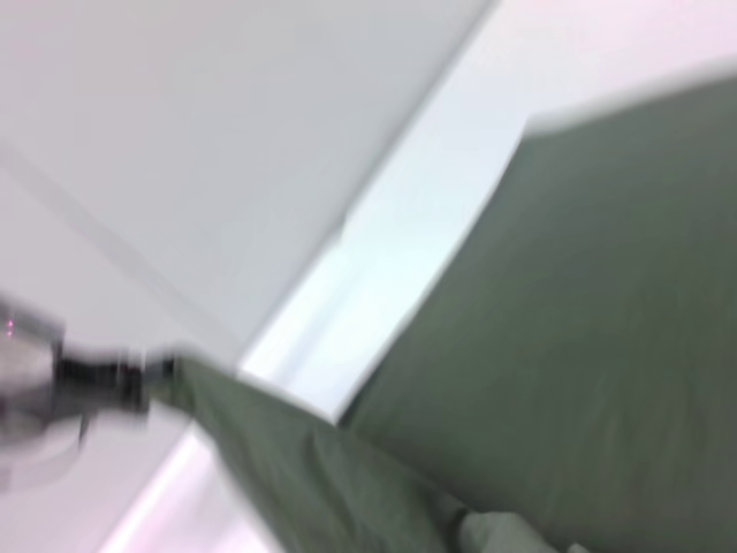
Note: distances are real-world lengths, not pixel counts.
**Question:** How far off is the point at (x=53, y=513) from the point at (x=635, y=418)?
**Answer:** Around 68.7 cm.

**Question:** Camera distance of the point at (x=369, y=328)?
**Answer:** The camera is 71.5 cm from the point at (x=369, y=328).

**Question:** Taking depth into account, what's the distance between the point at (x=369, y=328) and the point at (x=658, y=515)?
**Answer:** About 40.2 cm apart.

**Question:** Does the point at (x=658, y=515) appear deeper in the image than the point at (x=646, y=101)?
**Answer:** no

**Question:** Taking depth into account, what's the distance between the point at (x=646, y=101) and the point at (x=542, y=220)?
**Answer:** I get 13.5 cm.

